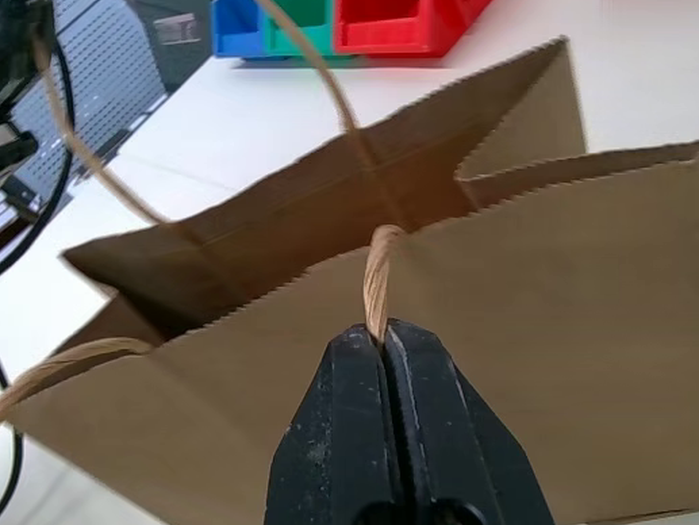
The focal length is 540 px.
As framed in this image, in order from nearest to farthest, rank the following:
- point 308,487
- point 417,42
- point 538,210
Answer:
point 308,487 → point 538,210 → point 417,42

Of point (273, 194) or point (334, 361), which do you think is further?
point (273, 194)

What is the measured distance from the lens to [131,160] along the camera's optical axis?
67.8 centimetres

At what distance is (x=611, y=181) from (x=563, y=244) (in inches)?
0.59

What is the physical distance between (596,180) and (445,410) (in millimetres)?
60

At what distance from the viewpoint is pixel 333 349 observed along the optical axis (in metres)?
0.081

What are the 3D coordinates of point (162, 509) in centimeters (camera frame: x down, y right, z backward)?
(9.0, -6.8, -18.7)

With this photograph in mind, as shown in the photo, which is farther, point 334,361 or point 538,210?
point 538,210

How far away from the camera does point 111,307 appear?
0.661 feet

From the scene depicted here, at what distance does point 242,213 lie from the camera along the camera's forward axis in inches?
7.40

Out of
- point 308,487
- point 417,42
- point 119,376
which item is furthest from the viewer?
point 417,42

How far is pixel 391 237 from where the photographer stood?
0.347 feet

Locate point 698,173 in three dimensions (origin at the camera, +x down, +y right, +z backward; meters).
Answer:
(-0.016, 0.063, -0.099)

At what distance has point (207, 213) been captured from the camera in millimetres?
189

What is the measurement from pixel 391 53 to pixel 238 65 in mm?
335

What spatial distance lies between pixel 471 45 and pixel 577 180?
1.304 ft

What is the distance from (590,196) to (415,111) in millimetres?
67

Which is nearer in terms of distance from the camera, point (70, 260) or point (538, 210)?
point (538, 210)

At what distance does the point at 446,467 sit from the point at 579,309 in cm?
7.4

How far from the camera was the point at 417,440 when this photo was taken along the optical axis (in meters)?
0.065

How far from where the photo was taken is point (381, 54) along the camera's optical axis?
0.510 metres

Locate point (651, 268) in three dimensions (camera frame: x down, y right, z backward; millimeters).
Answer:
(1, 62, -112)

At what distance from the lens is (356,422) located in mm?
66
